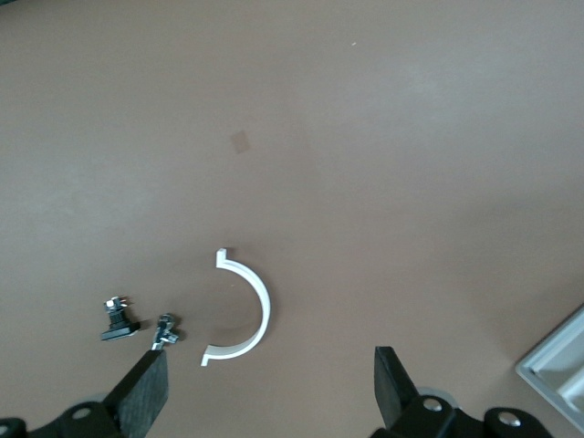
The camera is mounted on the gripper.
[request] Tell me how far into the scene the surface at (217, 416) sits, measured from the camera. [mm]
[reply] 602 mm.
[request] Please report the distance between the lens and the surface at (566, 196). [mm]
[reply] 523 mm.
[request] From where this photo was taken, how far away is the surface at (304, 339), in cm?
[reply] 57.4 cm.
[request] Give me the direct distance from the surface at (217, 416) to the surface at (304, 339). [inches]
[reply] 8.1 in.
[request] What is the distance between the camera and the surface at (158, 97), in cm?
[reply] 52.4 cm.
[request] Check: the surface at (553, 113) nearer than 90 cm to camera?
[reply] Yes.
